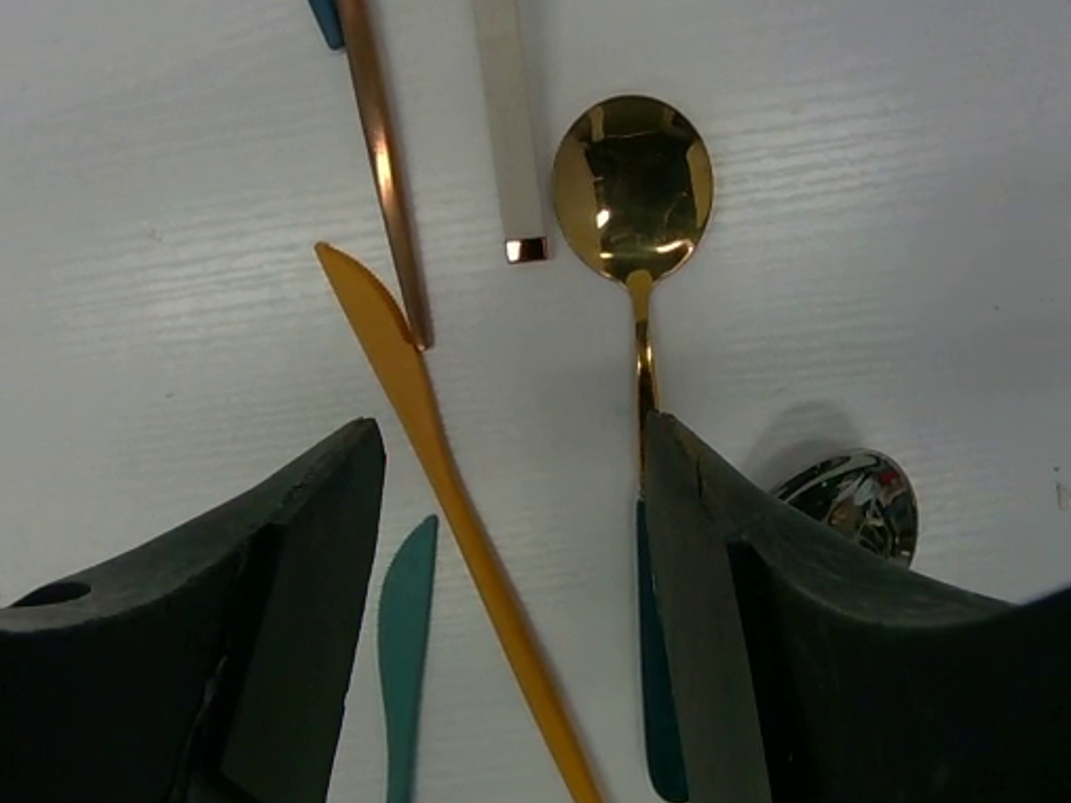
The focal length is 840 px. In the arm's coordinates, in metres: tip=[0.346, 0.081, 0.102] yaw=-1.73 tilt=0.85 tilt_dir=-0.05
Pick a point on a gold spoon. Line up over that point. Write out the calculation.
Gold spoon: pixel (632, 182)
Going straight down, the gripper lands at: (556, 391)
Gap right in the image ≈ 0.021 m
Gap up in the image ≈ 0.053 m
Image right, in the arm's axes = (cos(yaw), sin(yaw)) = (cos(-1.73), sin(-1.73)) = (-0.159, -0.987)
Image up, in the arm's axes = (-sin(yaw), cos(yaw)) = (0.987, -0.159)
Move = gap right × image right + gap up × image up = 0.021 × (-0.159, -0.987) + 0.053 × (0.987, -0.159) = (0.049, -0.029) m
Goal = tip + move = (0.346, 0.081) + (0.049, -0.029) = (0.395, 0.052) m
Length of the move = √(0.049² + (-0.029)²) = 0.057 m
Lined up already (within 0.02 m)? 0.057 ≥ 0.02, so no
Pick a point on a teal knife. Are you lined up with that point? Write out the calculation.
Teal knife: pixel (406, 586)
Going straight down, the gripper lands at: (556, 391)
Gap right in the image ≈ -0.043 m
Gap up in the image ≈ -0.055 m
Image right, in the arm's axes = (cos(yaw), sin(yaw)) = (cos(-1.73), sin(-1.73)) = (-0.159, -0.987)
Image up, in the arm's axes = (-sin(yaw), cos(yaw)) = (0.987, -0.159)
Move = gap right × image right + gap up × image up = -0.043 × (-0.159, -0.987) + (-0.055) × (0.987, -0.159) = (-0.047, 0.051) m
Goal = tip + move = (0.346, 0.081) + (-0.047, 0.051) = (0.299, 0.132) m
Length of the move = √((-0.047)² + 0.051²) = 0.069 m
Lined up (within 0.02 m)? 0.069 ≥ 0.02, so no
